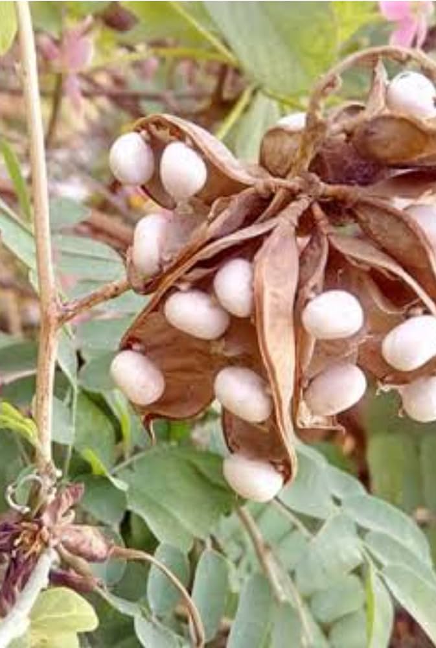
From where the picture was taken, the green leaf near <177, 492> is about 321 mm away.
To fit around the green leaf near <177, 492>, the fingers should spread 12 mm.
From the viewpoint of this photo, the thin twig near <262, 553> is 340 mm away.
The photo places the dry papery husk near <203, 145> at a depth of 280 mm.
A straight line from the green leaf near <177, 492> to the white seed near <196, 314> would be 55 mm long.
